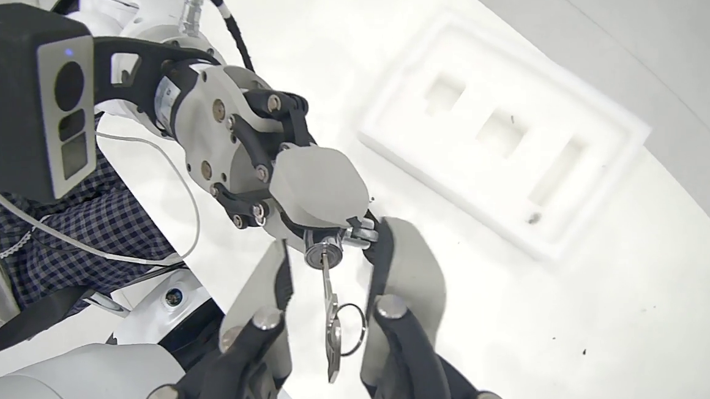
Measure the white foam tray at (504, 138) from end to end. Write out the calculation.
Real size: about 32.3 cm
Edge pixels: (398, 62), (604, 199)
Size in the image = sqrt((604 - 398)^2 + (199 - 62)^2) = 247 px
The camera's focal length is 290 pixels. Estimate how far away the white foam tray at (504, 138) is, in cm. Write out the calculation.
Depth = focal length * real size / size in the image = 290 * 32.3 / 247 = 37.9 cm
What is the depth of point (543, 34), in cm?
101.9
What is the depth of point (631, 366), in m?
0.356
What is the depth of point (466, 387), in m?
0.073
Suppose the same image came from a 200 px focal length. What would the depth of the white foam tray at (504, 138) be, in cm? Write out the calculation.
Depth = focal length * real size / size in the image = 200 * 32.3 / 247 = 26.2 cm
